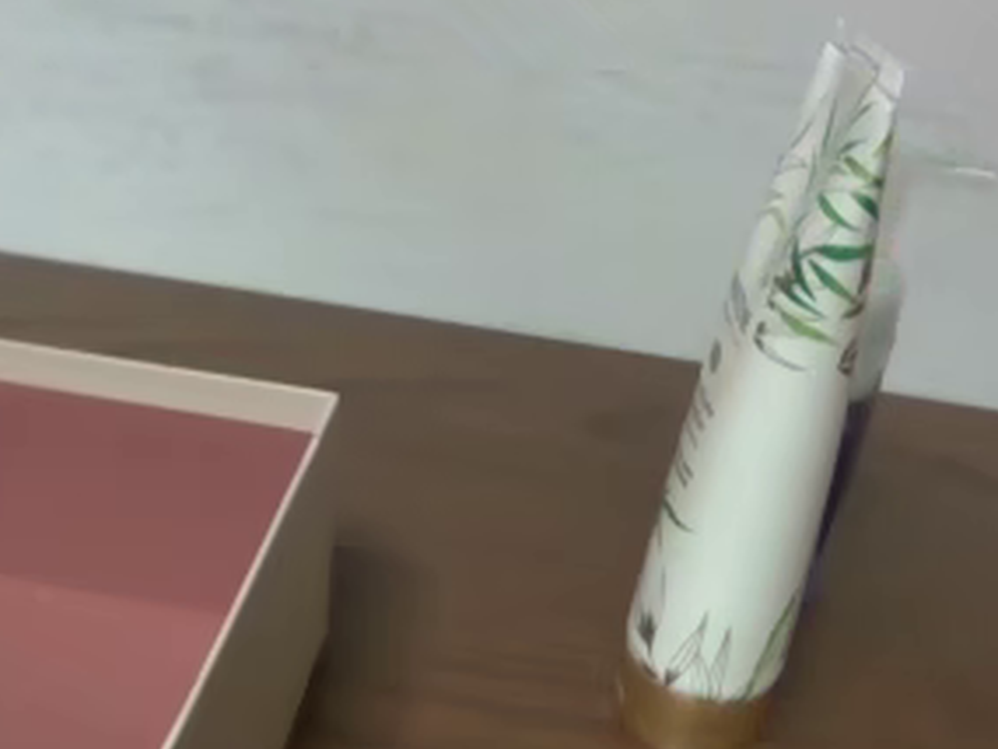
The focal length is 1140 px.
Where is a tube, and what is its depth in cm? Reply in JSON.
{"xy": [761, 446], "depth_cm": 29.0}
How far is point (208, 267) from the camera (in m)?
0.638
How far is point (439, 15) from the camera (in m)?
0.551
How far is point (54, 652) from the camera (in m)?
0.362
